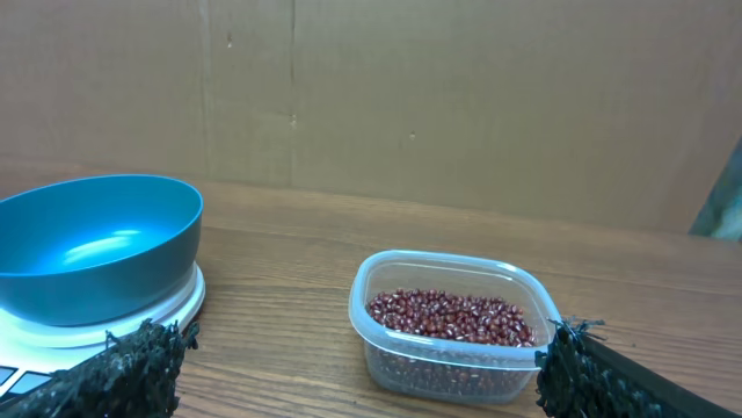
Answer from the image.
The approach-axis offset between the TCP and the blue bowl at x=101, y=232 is 25.7 centimeters.
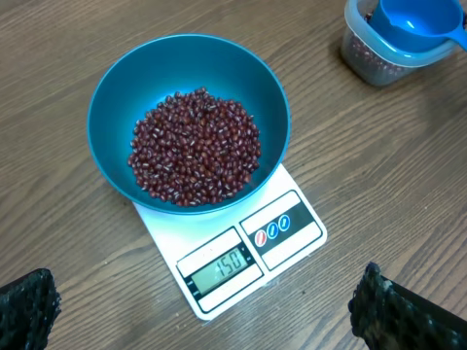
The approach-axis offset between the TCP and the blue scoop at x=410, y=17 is 36.2 centimeters.
